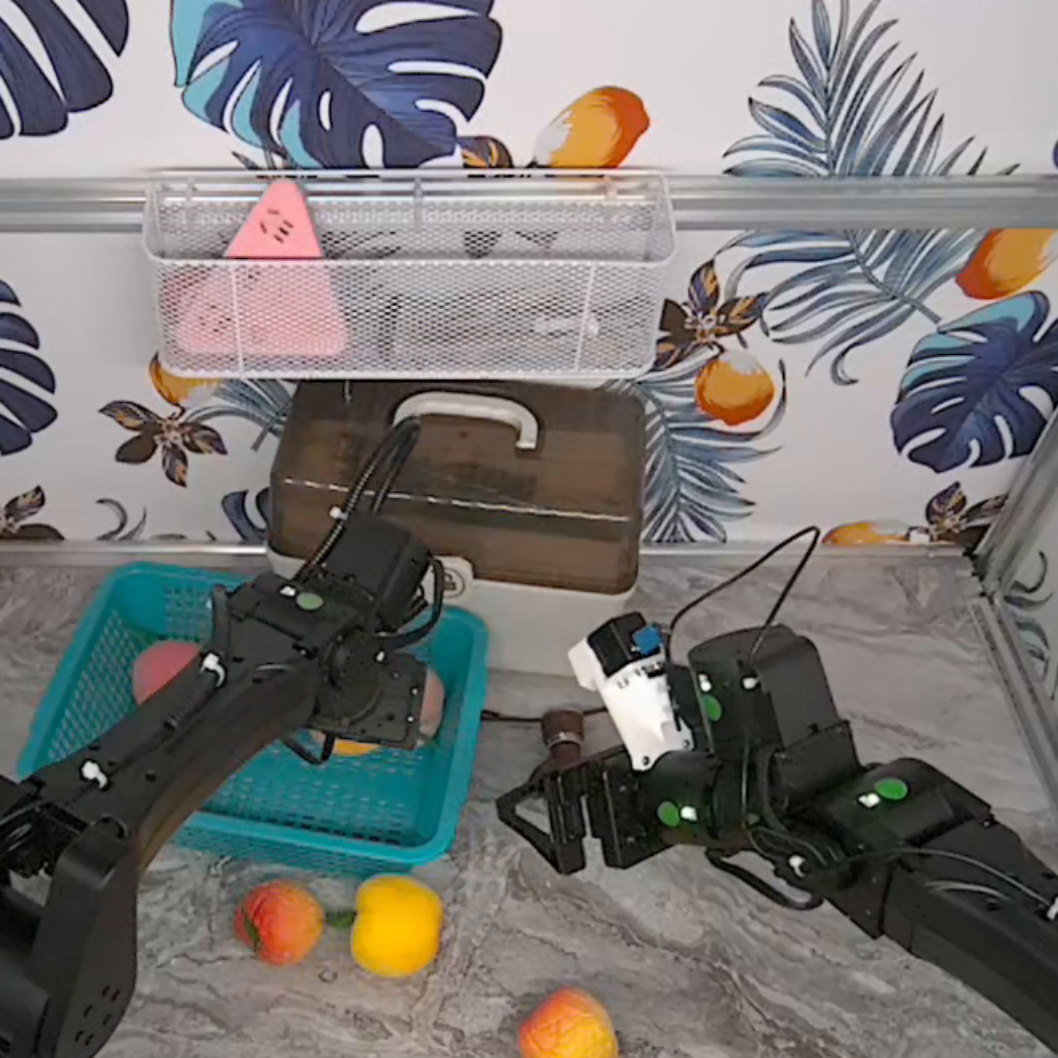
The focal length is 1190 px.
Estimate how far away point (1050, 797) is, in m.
1.083
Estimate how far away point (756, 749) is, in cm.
64.2
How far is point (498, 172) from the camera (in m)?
0.960
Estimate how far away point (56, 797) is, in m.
0.558
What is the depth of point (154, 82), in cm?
89.8
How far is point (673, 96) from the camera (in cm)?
91.4
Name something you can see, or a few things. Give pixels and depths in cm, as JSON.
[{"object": "orange yellow peach", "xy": [569, 1036], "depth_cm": 85.5}, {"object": "pink triangle item", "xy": [271, 296], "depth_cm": 90.5}, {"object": "small red orange peach", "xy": [279, 921], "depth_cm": 91.7}, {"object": "yellow peach", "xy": [397, 925], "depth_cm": 91.4}]
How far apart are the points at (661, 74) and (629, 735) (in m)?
0.523
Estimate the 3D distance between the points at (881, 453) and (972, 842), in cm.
72.8
